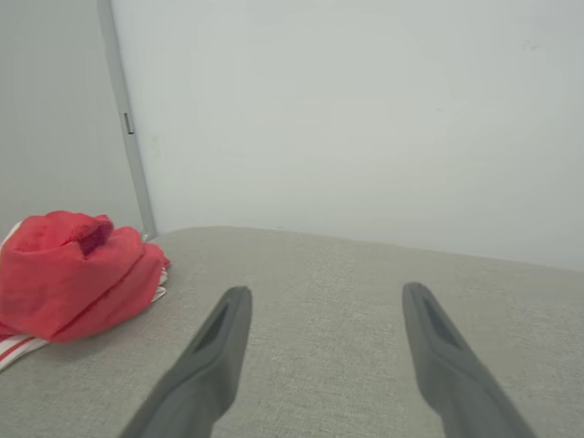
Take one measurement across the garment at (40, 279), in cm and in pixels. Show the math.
True size ~ 9.5 cm
Opposite edges: (18, 222), (65, 343)
Apparent size = sqrt((65 - 18)**2 + (343 - 222)**2) = 130 px
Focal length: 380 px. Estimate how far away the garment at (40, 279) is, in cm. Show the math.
Depth = focal length * true size / apparent size = 380 * 9.5 / 130 = 27.8 cm
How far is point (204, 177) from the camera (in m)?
0.72
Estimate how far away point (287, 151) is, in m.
0.66
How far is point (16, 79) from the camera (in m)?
0.48
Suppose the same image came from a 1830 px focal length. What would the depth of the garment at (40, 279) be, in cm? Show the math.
Depth = focal length * true size / apparent size = 1830 * 9.5 / 130 = 133.7 cm
